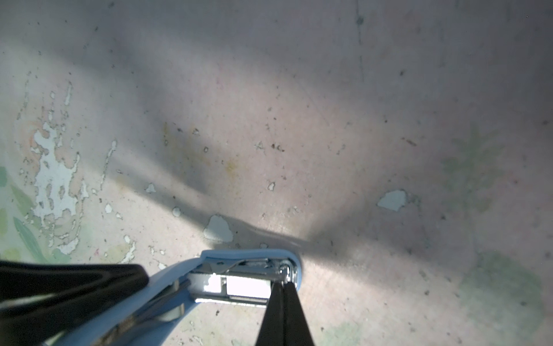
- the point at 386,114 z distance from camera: 8.5 cm
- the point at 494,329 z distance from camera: 9.3 cm
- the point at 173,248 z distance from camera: 13.9 cm
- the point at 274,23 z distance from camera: 8.8 cm
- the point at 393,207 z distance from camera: 9.3 cm
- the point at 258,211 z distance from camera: 11.3 cm
